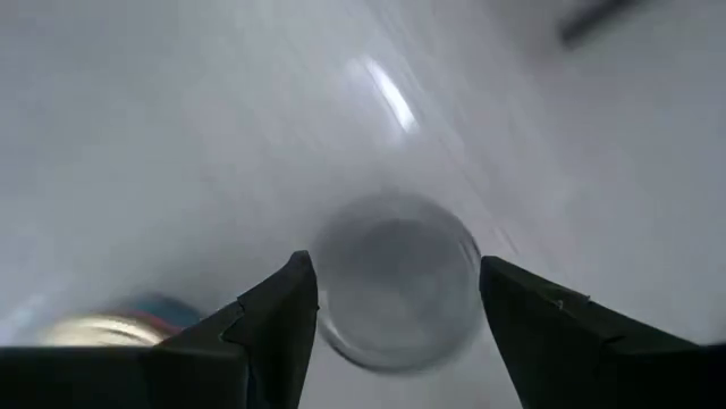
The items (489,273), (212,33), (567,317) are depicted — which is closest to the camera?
(567,317)

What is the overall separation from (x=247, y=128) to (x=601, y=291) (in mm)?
220

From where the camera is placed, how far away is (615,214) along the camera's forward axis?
0.21 metres

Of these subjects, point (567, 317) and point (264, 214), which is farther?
point (264, 214)

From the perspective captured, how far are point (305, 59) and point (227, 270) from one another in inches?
4.89

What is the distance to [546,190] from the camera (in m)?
0.21

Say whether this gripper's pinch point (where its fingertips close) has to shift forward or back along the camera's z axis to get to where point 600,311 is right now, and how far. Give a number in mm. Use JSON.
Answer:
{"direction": "back", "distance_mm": 39}

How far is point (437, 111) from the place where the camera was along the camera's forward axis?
20.4 centimetres

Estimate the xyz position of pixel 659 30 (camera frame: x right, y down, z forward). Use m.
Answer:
(0.163, -0.099, 0.204)

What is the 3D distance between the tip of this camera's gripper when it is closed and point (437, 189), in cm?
10.4

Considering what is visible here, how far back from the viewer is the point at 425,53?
202 mm

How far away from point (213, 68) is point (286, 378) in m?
0.18

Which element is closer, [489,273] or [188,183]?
[489,273]

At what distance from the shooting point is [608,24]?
0.20m

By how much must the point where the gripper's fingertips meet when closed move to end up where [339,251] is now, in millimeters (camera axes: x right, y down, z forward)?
(-26, 6, 97)

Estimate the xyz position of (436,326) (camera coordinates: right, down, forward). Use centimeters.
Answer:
(3.8, 6.8, 20.9)

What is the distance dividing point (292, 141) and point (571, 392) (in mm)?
172

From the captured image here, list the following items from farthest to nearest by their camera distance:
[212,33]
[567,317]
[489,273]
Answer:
[212,33] > [489,273] > [567,317]

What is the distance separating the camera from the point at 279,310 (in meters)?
0.07

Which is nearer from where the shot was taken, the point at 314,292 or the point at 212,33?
the point at 314,292

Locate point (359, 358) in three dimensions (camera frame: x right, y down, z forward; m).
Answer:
(-0.005, 0.086, 0.208)

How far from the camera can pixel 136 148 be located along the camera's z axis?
201 mm

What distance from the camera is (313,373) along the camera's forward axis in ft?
0.68

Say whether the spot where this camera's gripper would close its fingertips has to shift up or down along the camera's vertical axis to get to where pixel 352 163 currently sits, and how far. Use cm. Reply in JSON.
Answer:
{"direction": "up", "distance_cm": 4.3}

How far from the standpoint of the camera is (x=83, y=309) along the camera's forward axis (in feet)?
0.67

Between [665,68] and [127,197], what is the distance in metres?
0.31

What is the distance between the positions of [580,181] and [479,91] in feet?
0.25
